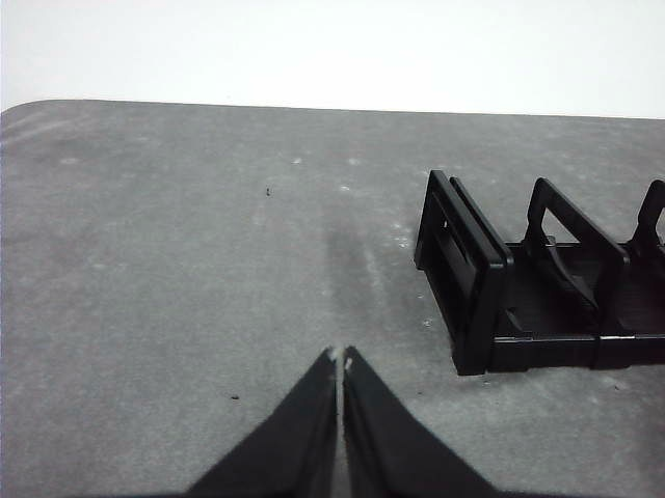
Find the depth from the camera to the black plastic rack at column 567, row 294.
Around 32.0 centimeters.
